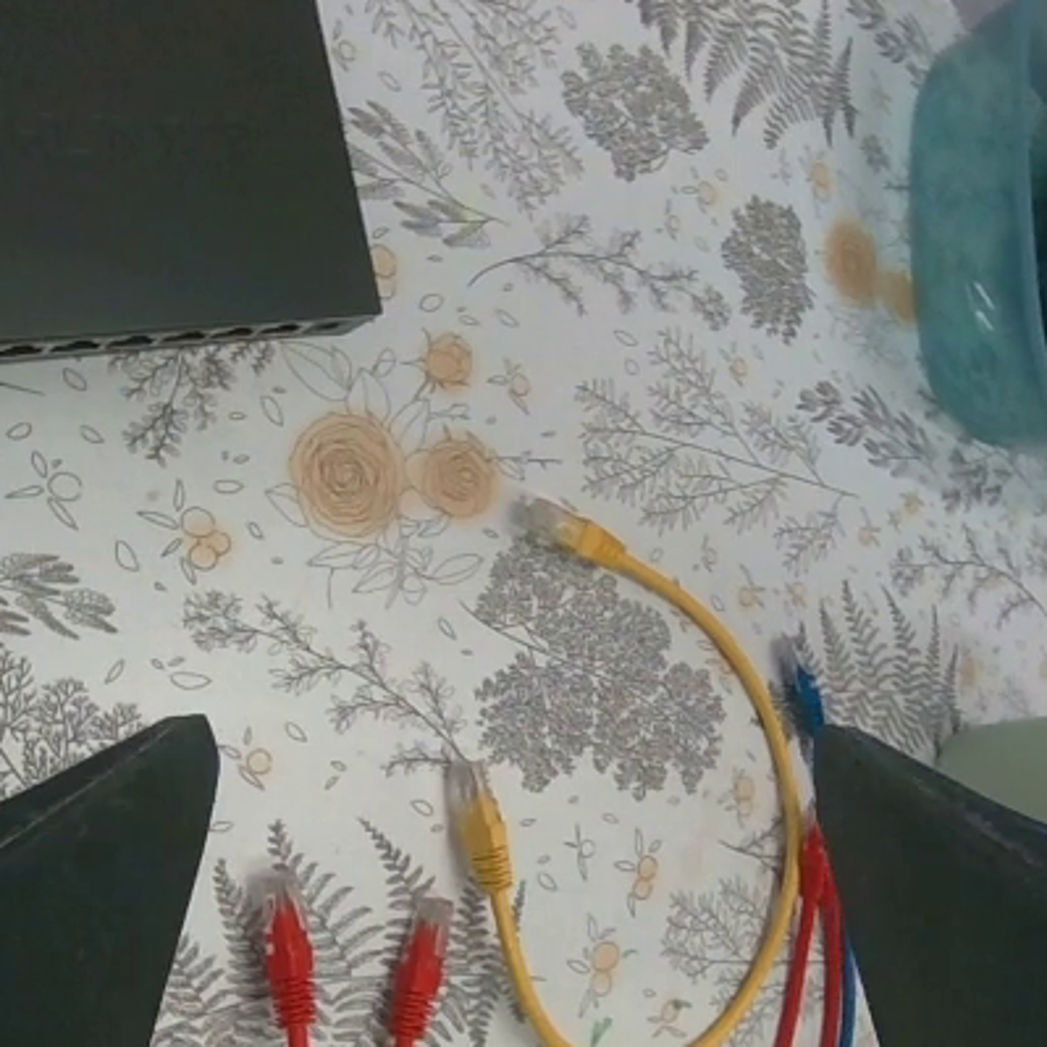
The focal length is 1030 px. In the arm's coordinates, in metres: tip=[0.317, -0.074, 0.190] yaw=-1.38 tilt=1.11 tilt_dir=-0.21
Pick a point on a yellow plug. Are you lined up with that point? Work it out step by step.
Yellow plug: pixel (473, 809)
Spot straight below the gripper: (138, 727)
Gap right in the image ≈ 0.104 m
Gap up in the image ≈ -0.026 m
Image right, in the arm's axes = (cos(yaw), sin(yaw)) = (cos(-1.38), sin(-1.38)) = (0.190, -0.982)
Image up, in the arm's axes = (-sin(yaw), cos(yaw)) = (0.982, 0.190)
Move = gap right × image right + gap up × image up = 0.104 × (0.190, -0.982) + (-0.026) × (0.982, 0.190) = (-0.006, -0.107) m
Goal = tip + move = (0.317, -0.074) + (-0.006, -0.107) = (0.311, -0.181) m
Distance to move = √((-0.006)² + (-0.107)²) = 0.107 m
Lined up (within 0.02 m)? 0.107 ≥ 0.02, so no
